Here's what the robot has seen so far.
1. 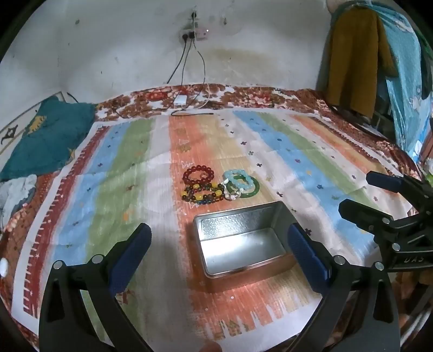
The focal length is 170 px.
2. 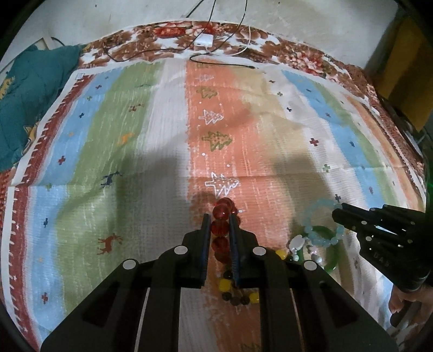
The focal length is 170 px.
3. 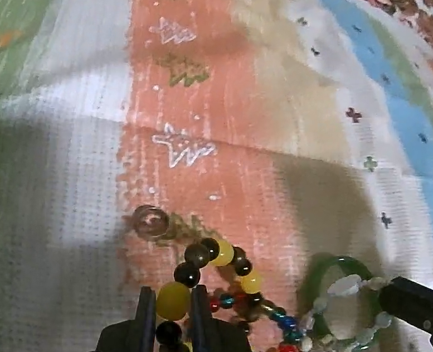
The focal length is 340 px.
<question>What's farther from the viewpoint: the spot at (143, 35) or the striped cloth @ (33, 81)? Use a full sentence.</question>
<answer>Comparing the spot at (143, 35) with the striped cloth @ (33, 81), the object at greater depth is the spot at (143, 35).</answer>
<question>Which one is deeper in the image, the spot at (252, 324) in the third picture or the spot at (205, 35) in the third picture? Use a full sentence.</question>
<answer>From the camera's viewpoint, the farther of the spot at (205, 35) in the third picture and the spot at (252, 324) in the third picture is the spot at (205, 35) in the third picture.</answer>
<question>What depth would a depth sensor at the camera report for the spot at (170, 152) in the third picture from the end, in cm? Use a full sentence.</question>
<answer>From the lens, the spot at (170, 152) in the third picture from the end is about 46.5 cm away.</answer>
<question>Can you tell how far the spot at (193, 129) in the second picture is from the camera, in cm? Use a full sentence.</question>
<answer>In camera coordinates, the spot at (193, 129) in the second picture has a depth of 25.3 cm.</answer>
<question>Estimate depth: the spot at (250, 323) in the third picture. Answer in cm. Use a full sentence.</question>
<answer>The spot at (250, 323) in the third picture sits 18.7 cm from the camera.</answer>
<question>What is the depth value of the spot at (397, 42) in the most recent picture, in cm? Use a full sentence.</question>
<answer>Seen from the camera, the spot at (397, 42) in the most recent picture lies at a depth of 60.1 cm.</answer>
